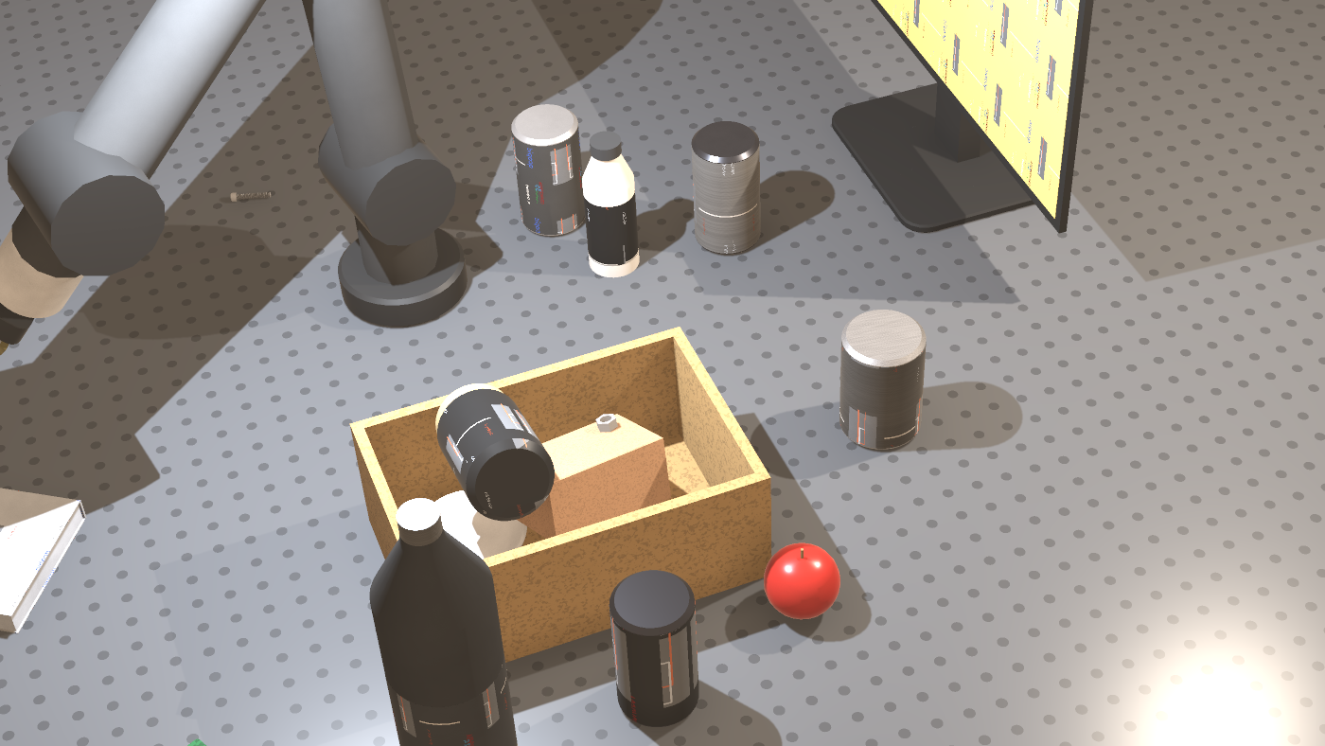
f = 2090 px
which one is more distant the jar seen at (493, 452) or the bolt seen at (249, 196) the bolt
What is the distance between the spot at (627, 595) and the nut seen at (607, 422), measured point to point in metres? about 0.22 m
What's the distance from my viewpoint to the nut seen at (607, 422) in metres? about 1.79 m
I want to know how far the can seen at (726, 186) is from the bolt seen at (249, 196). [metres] about 0.52 m
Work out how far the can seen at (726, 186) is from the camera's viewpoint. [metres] about 2.03 m
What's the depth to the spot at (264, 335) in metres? about 2.03 m
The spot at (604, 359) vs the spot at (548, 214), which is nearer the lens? the spot at (604, 359)
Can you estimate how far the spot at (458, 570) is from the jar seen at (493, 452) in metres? about 0.22 m
